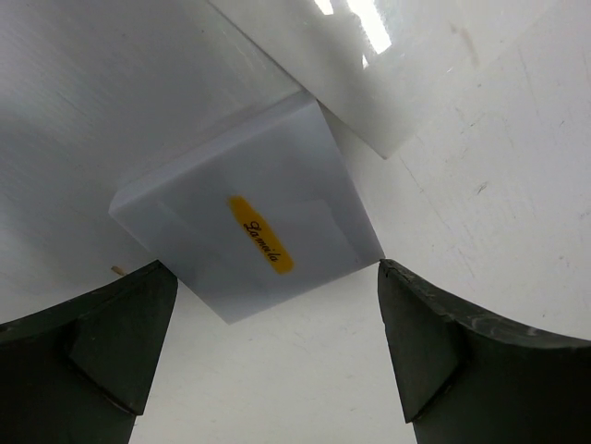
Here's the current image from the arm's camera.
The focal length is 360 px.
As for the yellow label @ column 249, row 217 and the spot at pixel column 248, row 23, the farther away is the yellow label @ column 249, row 217.
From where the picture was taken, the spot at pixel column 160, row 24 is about 0.10 m away.
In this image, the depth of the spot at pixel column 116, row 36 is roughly 0.10 m.
